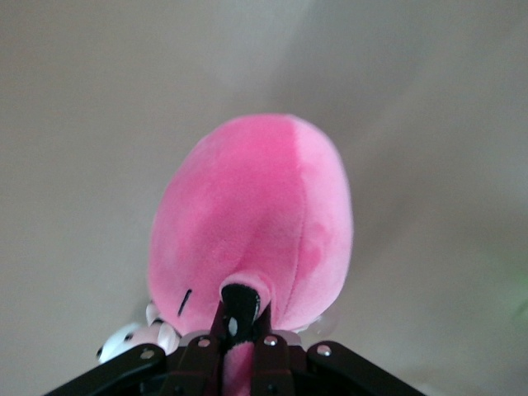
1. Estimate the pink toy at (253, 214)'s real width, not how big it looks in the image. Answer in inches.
Around 4.5in.
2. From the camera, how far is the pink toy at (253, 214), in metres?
Around 0.161m.
